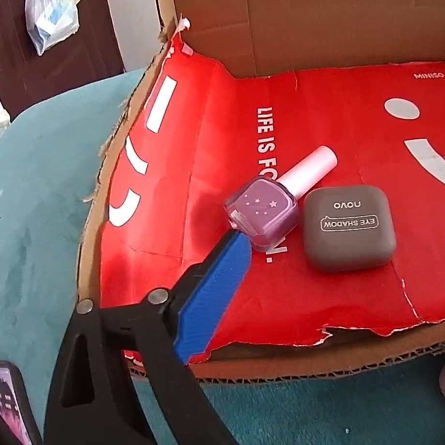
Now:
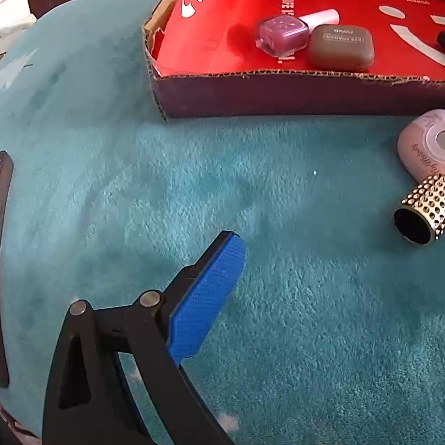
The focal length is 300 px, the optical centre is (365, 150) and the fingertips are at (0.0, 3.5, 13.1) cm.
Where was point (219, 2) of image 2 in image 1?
[171, 158]
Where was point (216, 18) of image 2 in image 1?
[170, 195]
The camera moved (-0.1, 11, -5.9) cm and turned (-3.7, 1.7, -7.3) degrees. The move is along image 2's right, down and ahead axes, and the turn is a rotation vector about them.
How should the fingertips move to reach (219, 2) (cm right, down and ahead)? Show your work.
Same point in image 1: (171, 158)
Lens distortion: too large to triangulate
Estimated depth ≈ 21.8 cm
Right of the camera ≈ -12.8 cm
Down from the camera ≈ -13.0 cm
Offset = (right, down, depth) - fingertips = (-12.8, -13.0, 21.8) - (0.0, 3.5, 13.1) = (-12.8, -16.5, 8.7) cm
If I closed now, would that point be between the fingertips? no
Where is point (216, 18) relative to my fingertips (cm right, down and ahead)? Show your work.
Same point in image 1: (170, 195)
Lens distortion: too large to triangulate
Estimated depth ≈ 20.5 cm
Right of the camera ≈ -12.1 cm
Down from the camera ≈ -10.7 cm
Offset = (right, down, depth) - fingertips = (-12.1, -10.7, 20.5) - (0.0, 3.5, 13.1) = (-12.1, -14.2, 7.4) cm
If I closed now, would that point be between the fingertips? no
